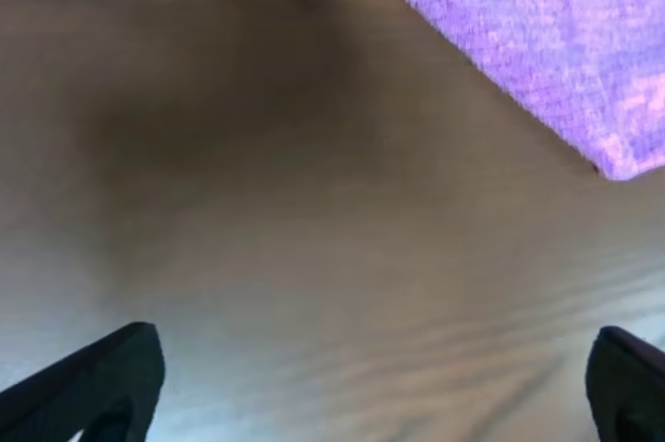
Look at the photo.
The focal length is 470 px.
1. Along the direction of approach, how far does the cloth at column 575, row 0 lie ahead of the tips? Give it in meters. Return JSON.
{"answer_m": 0.196}
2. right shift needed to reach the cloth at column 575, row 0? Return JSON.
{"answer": true}
